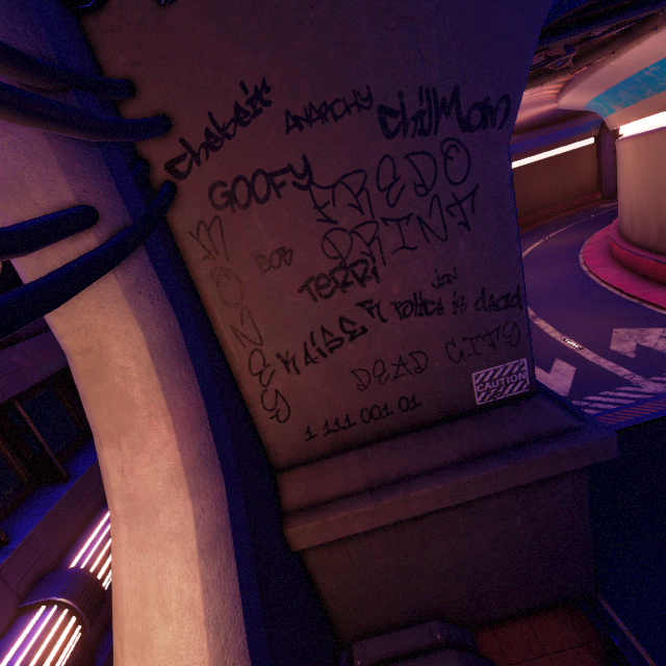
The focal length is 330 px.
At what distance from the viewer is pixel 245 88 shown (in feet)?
13.0

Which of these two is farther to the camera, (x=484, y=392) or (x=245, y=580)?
(x=484, y=392)

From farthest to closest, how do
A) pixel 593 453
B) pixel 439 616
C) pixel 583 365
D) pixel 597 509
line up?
pixel 583 365 → pixel 597 509 → pixel 439 616 → pixel 593 453

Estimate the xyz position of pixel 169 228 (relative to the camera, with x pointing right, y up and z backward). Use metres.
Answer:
(-2.13, 1.36, -4.33)

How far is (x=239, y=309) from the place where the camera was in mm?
4750

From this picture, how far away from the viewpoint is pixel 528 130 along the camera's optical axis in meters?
38.4

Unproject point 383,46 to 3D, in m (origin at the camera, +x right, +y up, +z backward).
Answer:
(0.60, 3.39, -3.94)

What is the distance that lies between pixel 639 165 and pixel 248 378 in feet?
83.8

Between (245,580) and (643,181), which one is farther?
(643,181)

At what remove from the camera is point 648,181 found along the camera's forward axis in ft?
59.9

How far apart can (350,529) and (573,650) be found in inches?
187

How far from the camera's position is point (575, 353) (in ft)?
47.6

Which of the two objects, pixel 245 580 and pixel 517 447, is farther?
pixel 517 447

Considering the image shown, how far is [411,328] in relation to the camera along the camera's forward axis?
16.5 feet

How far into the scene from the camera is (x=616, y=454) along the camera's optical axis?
5.11 meters

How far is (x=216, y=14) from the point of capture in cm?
374

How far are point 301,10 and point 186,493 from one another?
17.2 feet

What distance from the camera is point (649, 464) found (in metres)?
8.81

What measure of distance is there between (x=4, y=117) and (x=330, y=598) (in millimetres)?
7454

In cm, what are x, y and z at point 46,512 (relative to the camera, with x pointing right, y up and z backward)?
(-419, -262, -486)

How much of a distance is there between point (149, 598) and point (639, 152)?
1088 inches

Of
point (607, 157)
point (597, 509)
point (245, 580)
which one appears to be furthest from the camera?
point (607, 157)

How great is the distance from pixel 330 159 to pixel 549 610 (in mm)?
8966
